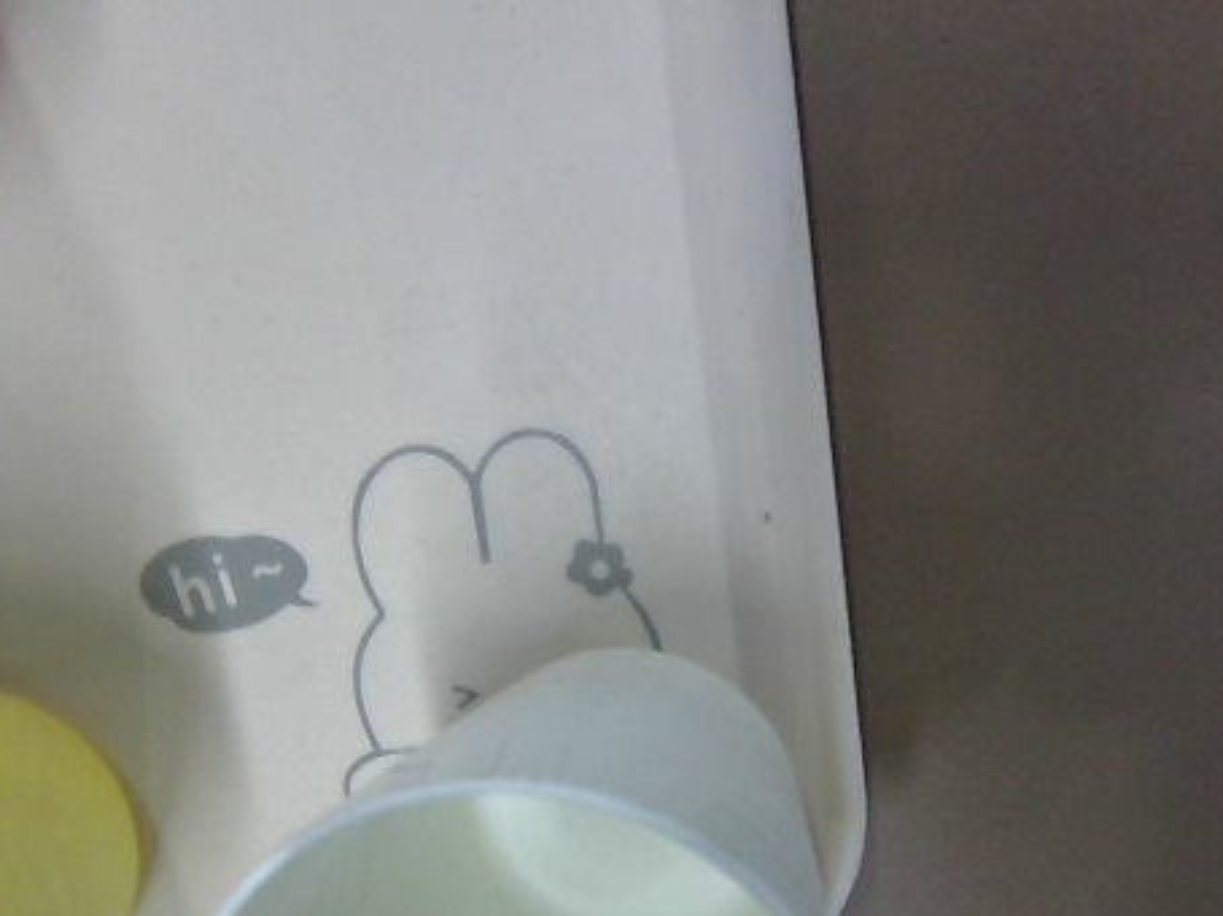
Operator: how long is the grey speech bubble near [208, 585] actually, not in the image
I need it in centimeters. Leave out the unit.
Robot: 2.7
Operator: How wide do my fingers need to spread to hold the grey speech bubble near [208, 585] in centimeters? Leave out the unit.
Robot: 1.6
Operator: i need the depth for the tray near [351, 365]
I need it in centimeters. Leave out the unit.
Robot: 20.5
